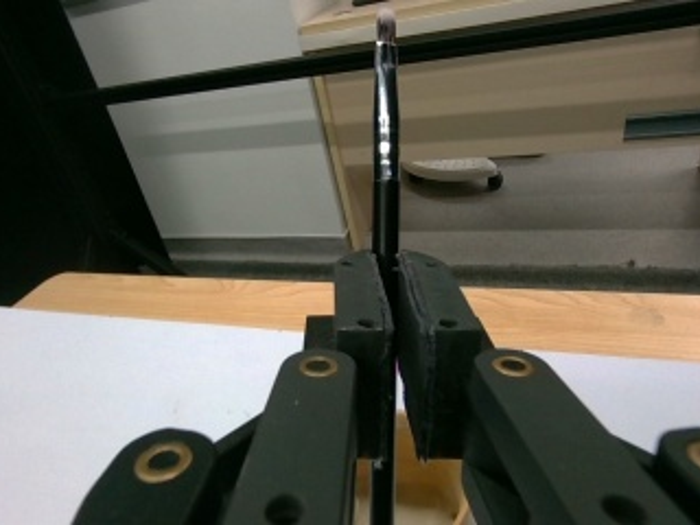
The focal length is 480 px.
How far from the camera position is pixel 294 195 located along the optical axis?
156.8 cm

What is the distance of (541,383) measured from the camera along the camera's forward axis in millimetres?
68

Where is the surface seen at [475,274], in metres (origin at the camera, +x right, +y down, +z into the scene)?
(0.374, 0.036, 1.420)

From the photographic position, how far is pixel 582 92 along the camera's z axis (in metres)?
1.173

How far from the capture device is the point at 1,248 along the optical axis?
4.192 ft

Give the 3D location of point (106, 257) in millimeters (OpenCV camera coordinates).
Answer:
(-789, -18, 1519)

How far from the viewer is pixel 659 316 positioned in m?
0.375

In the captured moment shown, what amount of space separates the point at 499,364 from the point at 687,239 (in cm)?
161.4

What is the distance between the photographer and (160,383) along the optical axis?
39.0 cm

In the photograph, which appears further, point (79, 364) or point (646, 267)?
point (646, 267)

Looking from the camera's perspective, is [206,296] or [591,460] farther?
[206,296]

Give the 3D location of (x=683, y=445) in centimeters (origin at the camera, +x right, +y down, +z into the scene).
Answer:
(4.1, 2.2, 5.8)

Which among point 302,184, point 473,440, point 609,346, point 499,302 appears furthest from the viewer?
point 302,184

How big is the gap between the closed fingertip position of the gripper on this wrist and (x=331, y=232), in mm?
1513

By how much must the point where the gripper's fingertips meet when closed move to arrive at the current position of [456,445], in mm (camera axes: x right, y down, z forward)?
(11, 23, -31)

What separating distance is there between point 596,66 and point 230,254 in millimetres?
1297

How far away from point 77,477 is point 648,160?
204.4 cm

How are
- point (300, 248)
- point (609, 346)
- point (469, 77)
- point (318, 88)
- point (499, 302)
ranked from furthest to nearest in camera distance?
1. point (300, 248)
2. point (318, 88)
3. point (469, 77)
4. point (499, 302)
5. point (609, 346)

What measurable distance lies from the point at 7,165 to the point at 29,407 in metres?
1.211

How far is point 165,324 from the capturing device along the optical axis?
45.9cm

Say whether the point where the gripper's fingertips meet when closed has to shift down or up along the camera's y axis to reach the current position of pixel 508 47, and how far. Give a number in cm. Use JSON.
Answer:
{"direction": "up", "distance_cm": 40.4}

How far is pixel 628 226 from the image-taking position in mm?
1479

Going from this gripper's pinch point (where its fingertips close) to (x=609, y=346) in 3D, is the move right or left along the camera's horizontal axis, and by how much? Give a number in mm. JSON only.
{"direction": "right", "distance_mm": 188}

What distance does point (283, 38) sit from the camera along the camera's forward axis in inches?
50.89

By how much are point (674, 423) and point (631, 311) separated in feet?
0.398

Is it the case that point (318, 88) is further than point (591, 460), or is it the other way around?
point (318, 88)

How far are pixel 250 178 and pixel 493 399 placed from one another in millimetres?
1570
